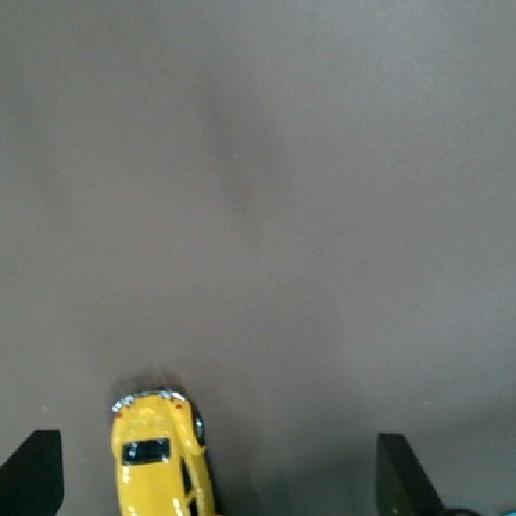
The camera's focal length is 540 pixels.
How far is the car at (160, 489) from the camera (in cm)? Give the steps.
True span ~ 4.8 cm
Endpoints: (118, 500), (210, 478)
Span in the image = sqrt((210 - 118)**2 + (500 - 478)**2) = 95 px
Depth = focal length * true span / span in the image = 540 * 4.8 / 95 = 27.3 cm
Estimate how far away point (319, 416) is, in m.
0.29
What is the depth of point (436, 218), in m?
0.27
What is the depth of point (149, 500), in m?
0.27
